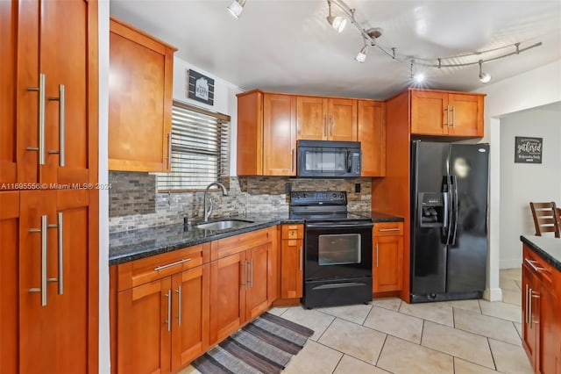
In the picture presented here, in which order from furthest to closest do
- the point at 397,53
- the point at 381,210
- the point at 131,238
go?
the point at 381,210 → the point at 397,53 → the point at 131,238

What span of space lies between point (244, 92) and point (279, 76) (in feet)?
1.44

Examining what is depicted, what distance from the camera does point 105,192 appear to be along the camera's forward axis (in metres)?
1.16

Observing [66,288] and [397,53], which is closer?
[66,288]

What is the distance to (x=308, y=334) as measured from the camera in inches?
86.3

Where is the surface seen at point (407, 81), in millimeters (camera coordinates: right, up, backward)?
(1311, 1094, -2727)

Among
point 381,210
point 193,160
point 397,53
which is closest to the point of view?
point 397,53

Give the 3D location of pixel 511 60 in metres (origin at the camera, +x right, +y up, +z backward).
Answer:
(1.97, 1.08, -2.25)

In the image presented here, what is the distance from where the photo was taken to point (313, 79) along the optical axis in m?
2.71

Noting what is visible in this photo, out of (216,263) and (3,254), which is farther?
(216,263)

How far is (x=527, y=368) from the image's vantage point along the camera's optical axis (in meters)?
1.79

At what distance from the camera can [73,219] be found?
1.01 m

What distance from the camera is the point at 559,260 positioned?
50.6 inches

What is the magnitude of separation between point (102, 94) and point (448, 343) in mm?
2816

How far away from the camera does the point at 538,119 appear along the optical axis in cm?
371

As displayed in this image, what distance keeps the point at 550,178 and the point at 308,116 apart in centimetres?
372

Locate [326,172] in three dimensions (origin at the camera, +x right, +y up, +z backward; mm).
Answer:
(507, 159, -2900)

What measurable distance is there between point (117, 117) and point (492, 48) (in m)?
2.75

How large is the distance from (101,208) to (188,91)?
1587 mm

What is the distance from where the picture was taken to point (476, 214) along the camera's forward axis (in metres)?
2.75

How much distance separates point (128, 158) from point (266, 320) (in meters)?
1.79

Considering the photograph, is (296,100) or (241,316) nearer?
(241,316)

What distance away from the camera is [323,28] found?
181 centimetres
